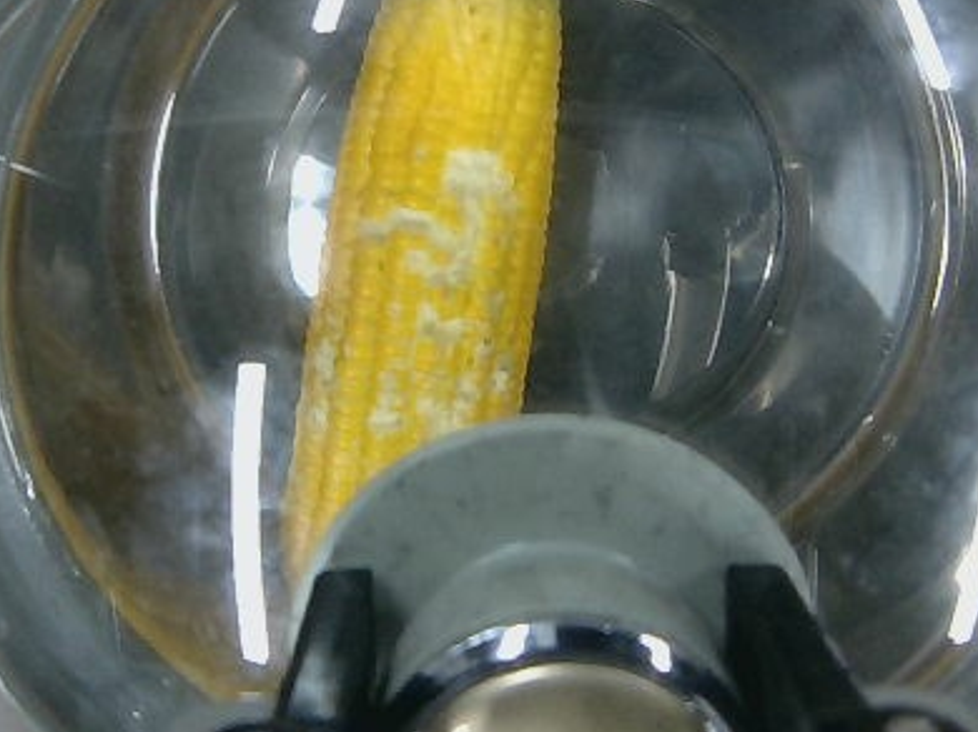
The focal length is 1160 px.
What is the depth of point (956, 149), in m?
0.257
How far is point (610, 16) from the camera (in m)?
0.283
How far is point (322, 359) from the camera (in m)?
0.248
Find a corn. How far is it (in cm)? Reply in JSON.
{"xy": [420, 329], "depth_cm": 23.8}
